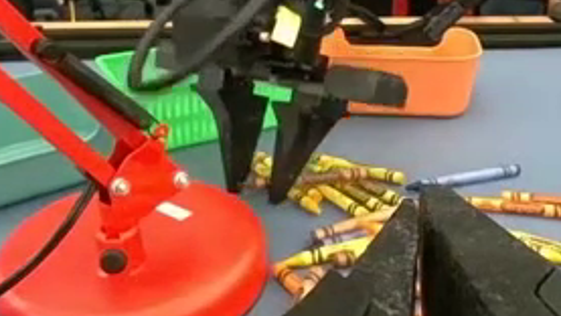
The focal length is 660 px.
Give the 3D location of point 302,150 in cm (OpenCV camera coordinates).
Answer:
(1.6, -0.5, 44.0)

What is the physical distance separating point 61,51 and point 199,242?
135mm

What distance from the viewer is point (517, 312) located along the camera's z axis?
0.211 ft

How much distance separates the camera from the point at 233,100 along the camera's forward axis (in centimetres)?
45.7

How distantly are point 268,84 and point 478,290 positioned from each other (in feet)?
1.225

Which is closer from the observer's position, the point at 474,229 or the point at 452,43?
the point at 474,229

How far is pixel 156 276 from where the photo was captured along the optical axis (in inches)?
13.55

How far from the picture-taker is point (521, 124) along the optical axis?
1.845 ft

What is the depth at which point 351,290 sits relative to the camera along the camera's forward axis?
0.229 ft

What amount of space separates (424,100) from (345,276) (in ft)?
1.709

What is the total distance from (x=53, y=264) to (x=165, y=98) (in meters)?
0.191

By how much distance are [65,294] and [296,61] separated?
0.191 metres

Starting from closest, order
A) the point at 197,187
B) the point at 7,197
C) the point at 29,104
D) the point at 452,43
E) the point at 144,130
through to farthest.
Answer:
the point at 29,104
the point at 144,130
the point at 197,187
the point at 7,197
the point at 452,43

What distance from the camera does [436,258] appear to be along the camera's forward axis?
85 millimetres

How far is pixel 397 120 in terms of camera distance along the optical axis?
0.582 metres

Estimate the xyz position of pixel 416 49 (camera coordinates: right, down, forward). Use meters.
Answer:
(0.146, -0.116, 0.686)

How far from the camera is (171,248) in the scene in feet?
1.196

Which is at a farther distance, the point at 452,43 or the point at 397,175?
the point at 452,43

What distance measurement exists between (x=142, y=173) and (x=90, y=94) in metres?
0.055

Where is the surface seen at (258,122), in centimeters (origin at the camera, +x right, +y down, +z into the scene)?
(-1.5, -2.6, 47.4)

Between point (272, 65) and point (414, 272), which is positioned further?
point (272, 65)

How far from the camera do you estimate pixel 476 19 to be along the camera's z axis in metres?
0.824

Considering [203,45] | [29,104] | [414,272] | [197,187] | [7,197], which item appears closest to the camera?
[414,272]
